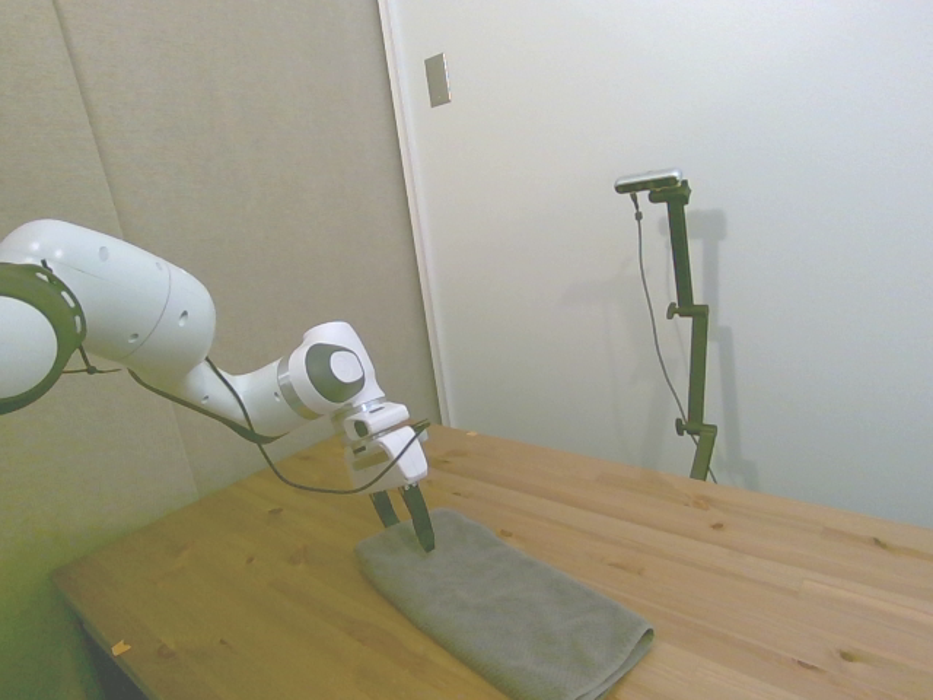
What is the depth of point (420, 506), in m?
0.80
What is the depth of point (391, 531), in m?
0.87
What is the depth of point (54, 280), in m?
0.44
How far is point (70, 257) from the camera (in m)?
0.47
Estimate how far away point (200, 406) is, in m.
0.70
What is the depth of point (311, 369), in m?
0.72
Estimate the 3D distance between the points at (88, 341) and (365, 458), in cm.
42.7
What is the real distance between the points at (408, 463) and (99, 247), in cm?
42.8
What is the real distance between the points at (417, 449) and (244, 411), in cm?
23.0
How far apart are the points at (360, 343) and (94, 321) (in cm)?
39.5
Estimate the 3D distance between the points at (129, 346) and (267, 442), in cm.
29.8
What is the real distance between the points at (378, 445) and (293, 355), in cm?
16.5
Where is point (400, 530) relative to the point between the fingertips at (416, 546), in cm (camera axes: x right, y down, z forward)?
-2.7, -1.2, 3.6
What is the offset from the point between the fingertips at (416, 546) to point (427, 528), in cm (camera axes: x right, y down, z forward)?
1.9, -3.7, -3.8
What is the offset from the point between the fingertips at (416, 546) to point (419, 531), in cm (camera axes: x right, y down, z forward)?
0.8, -3.6, -4.7
